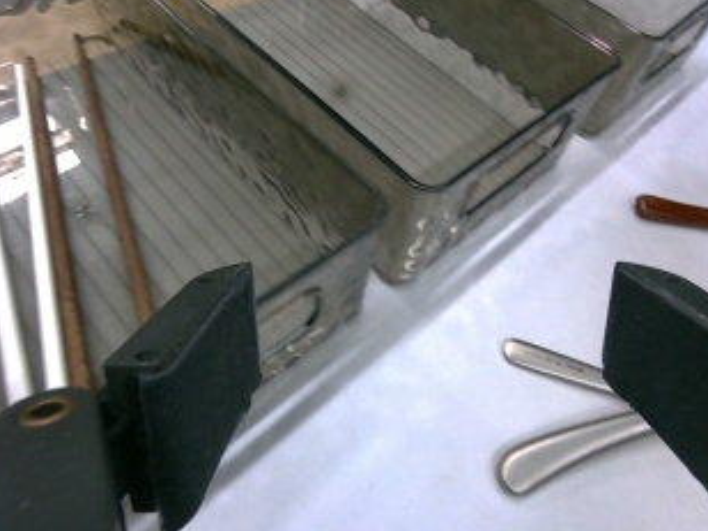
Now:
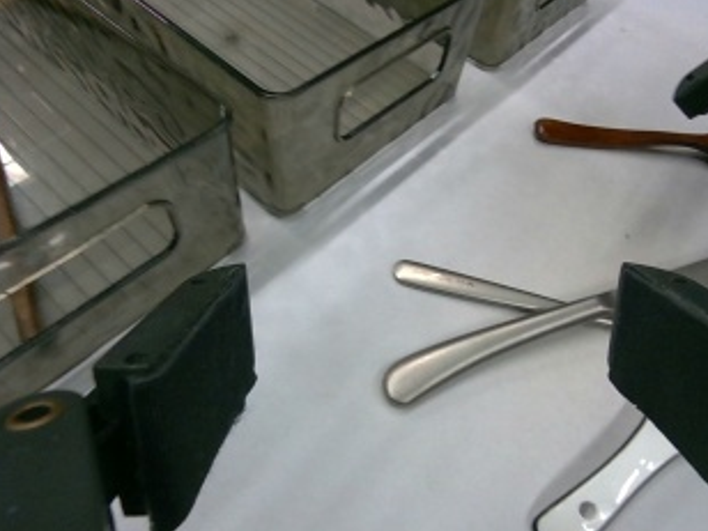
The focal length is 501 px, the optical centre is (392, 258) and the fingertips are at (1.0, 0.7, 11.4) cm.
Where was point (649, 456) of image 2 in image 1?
out of view
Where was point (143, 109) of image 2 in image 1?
[274, 172]
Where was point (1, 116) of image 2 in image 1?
[128, 161]
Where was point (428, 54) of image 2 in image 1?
[549, 135]
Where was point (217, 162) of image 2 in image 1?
[365, 251]
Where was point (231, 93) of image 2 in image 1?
[378, 176]
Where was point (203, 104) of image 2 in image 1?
[352, 188]
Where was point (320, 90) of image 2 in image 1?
[463, 182]
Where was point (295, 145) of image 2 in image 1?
[427, 228]
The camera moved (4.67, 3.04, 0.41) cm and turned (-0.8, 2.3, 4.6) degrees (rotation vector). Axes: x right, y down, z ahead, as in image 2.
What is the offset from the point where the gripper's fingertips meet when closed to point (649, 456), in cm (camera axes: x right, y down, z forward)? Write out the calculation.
In image 1: out of view, so can't triangulate
Estimated depth ~ 19.5 cm
Right of the camera = (x - centre x) * depth / focal length = (649 - 392) * 19.5 / 501 = 10.0 cm
Down from the camera = (y - centre y) * depth / focal length = (456 - 258) * 19.5 / 501 = 7.7 cm
Offset = (right, down, depth) - fingertips = (10.0, 7.7, 19.5) - (1.0, 0.7, 11.4) = (9.0, 7.0, 8.1) cm
Between the fingers? no
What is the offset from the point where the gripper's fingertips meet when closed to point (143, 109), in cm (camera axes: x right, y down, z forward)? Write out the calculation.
In image 1: (274, 172)
Lens distortion: small
Corrected for the turn = (274, 172) rotated by (0.8, -2.3, -4.6) degrees = (245, 175)
Disparity in x = 245 - 143 = 102 px
Pixels from centre = 245 - 392 = -147 px
Depth = (focal length * move right - pixels from centre * move ahead) / disparity = (501 * 4.67 - (-147) * 0.41) / 102 = (2339.67 - (-60.27)) / 102 = 2399.94 / 102 = 23.5 cm
Right of the camera ~ -11.8 cm
Down from the camera ~ -7.1 cm
Offset = (right, down, depth) - fingertips = (-11.8, -7.1, 23.5) - (1.0, 0.7, 11.4) = (-12.8, -7.8, 12.1) cm
Between the fingers? no
